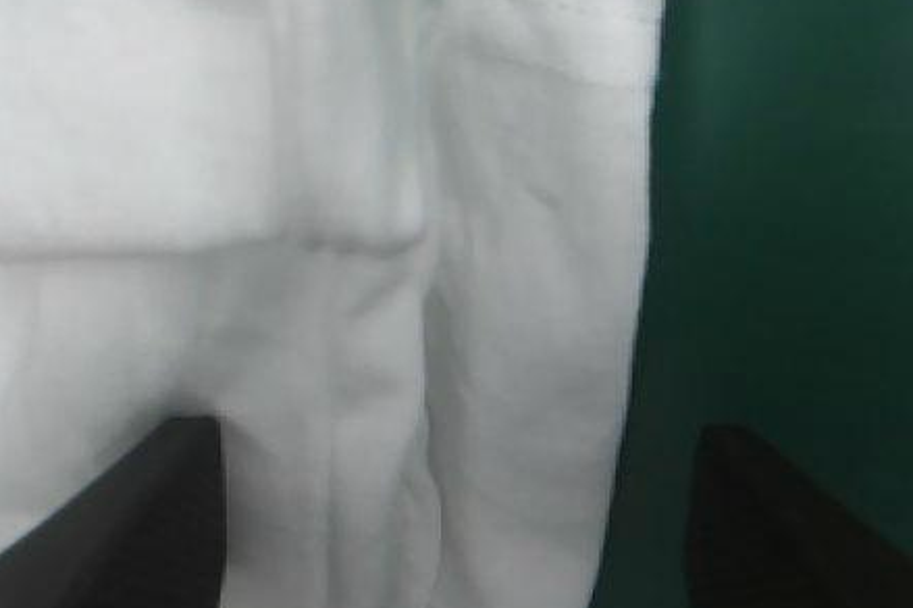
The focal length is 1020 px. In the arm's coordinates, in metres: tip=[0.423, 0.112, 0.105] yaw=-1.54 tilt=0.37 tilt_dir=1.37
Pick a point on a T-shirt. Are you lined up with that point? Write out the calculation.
T-shirt: pixel (94, 84)
Where the gripper would land: (499, 433)
Offset right in the picture: about -0.033 m
Offset up in the picture: about 0.049 m
Picture right, in the arm's axes = (cos(yaw), sin(yaw)) = (cos(-1.54), sin(-1.54)) = (0.031, -1.000)
Picture up, in the arm's axes = (-sin(yaw), cos(yaw)) = (1.000, 0.031)
Move = offset right * picture right + offset up * picture up = -0.033 * (0.031, -1.000) + 0.049 * (1.000, 0.031) = (0.048, 0.035) m
New position = tip + move = (0.423, 0.112) + (0.048, 0.035) = (0.471, 0.147) m
Distance to move = sqrt(0.048^2 + 0.035^2) = 0.059 m
Lined up (within 0.02 m)? 0.059 >= 0.02, so no
